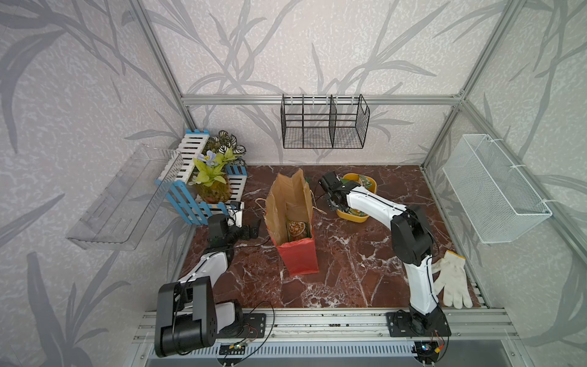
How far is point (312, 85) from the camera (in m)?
0.942
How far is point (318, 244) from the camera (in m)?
0.942
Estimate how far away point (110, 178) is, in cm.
65.4
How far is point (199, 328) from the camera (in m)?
0.415
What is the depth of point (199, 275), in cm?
48.6
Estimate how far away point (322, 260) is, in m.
0.899
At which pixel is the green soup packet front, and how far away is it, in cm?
(297, 230), 95.9 cm
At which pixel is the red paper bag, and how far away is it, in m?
(290, 209), 1.020 m
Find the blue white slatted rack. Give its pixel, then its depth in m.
(174, 183), 0.792 m
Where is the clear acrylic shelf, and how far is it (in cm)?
(120, 216), 68.5 cm
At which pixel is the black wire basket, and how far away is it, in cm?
(307, 122), 107.8 cm
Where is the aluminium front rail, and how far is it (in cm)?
(271, 325), 75.7 cm
